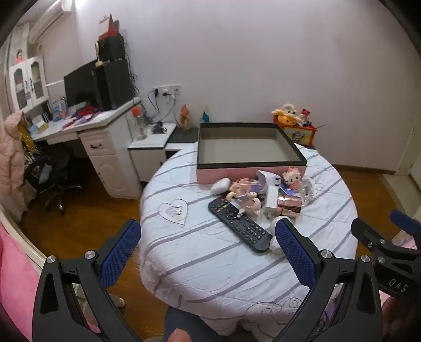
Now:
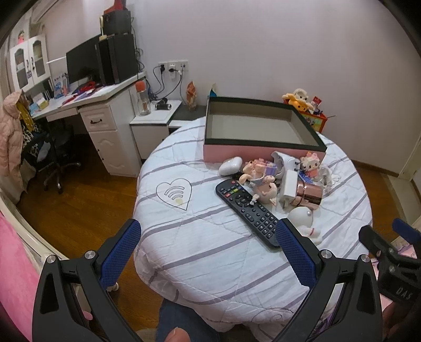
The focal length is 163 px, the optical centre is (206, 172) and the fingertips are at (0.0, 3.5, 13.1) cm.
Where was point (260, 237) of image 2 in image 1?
[247, 243]
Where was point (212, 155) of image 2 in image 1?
[204, 178]
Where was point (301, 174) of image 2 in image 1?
[284, 188]
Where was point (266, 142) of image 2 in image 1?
[250, 163]
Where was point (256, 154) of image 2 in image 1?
[242, 174]
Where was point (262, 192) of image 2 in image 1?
[247, 206]
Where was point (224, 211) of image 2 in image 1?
[215, 224]
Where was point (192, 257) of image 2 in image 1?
[191, 262]
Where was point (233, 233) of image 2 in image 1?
[224, 241]
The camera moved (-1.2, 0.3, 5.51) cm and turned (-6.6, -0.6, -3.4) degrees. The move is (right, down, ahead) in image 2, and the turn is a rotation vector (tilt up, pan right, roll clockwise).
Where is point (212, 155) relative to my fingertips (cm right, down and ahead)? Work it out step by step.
In image 1: (204, 178)
Lens distortion: small
Corrected for the turn = (204, 178) rotated by (6.6, 0.6, 3.4) degrees = (206, 159)
Shift in x = 206 - 212 = -6 px, too small to triangulate
Depth by eye ~ 32.3 cm
Right of the camera = (x - centre x) * depth / focal length = (212 - 206) * 32.3 / 163 = 1.2 cm
Down from the camera = (y - centre y) * depth / focal length = (155 - 172) * 32.3 / 163 = -3.4 cm
From the fingertips = (right, down, depth) - fingertips = (1.2, -3.4, 32.3) - (0.0, 3.5, 13.1) = (1.2, -6.9, 19.2) cm
Between the fingers? no
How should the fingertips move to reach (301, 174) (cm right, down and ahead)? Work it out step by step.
In image 1: (284, 188)
Lens distortion: too large to triangulate
Depth by eye ~ 29.7 cm
Right of the camera ~ 19.8 cm
Down from the camera ~ 0.4 cm
From the fingertips = (right, down, depth) - fingertips = (19.8, 0.4, 29.7) - (0.0, 3.5, 13.1) = (19.8, -3.1, 16.6) cm
Between the fingers? no
